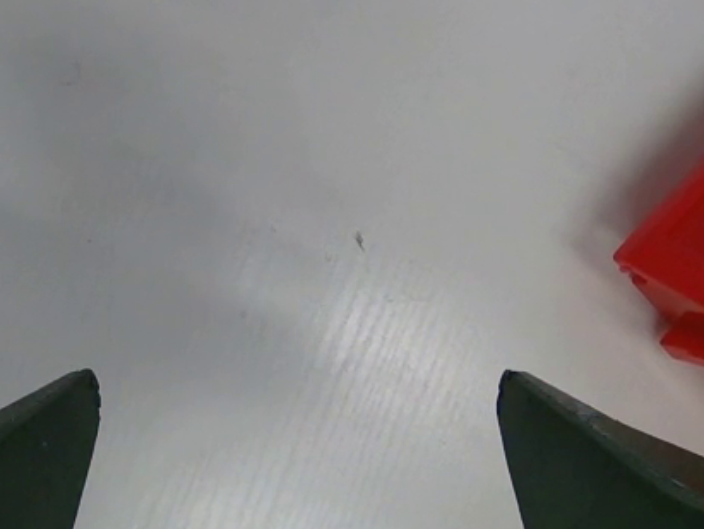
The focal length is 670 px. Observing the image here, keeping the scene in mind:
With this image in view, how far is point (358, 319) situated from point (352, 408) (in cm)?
3.4

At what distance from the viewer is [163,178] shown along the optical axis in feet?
0.76

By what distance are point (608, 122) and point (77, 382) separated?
22.2 cm

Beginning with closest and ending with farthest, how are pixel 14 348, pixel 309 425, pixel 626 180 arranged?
pixel 14 348, pixel 309 425, pixel 626 180

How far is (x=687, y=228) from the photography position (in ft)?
0.79

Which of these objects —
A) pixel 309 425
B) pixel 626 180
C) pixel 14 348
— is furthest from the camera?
pixel 626 180

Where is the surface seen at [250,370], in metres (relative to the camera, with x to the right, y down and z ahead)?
(-0.037, 0.039, 0.244)

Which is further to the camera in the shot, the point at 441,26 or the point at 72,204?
the point at 441,26

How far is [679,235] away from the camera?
241 millimetres

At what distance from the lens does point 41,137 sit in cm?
22.2

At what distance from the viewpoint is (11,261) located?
0.22m

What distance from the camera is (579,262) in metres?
0.27

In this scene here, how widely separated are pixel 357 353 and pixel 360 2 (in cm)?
12.7

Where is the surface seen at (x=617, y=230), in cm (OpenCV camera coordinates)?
(10.5, -1.3, 27.5)

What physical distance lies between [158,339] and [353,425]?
80 millimetres

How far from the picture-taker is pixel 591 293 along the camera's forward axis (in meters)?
0.28

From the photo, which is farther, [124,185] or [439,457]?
[439,457]

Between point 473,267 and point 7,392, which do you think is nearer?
point 7,392

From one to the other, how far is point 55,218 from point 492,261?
0.16 meters

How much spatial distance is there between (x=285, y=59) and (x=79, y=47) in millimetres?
70

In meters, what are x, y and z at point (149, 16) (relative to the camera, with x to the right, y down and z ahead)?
(-0.069, -0.084, 0.228)

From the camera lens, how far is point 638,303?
28.0 centimetres

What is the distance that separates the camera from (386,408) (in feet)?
0.84
